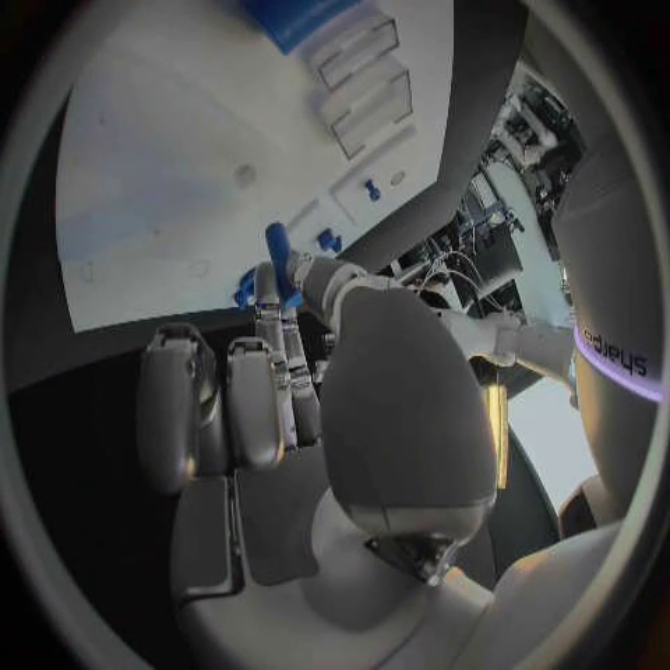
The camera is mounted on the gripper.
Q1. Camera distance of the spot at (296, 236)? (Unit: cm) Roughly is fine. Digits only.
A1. 23

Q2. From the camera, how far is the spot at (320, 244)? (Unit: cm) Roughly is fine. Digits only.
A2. 25

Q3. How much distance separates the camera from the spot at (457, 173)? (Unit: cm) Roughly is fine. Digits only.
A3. 27

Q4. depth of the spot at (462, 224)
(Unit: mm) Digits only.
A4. 1110

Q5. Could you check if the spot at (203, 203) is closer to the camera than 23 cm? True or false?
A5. true

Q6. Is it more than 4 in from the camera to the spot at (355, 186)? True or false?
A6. true

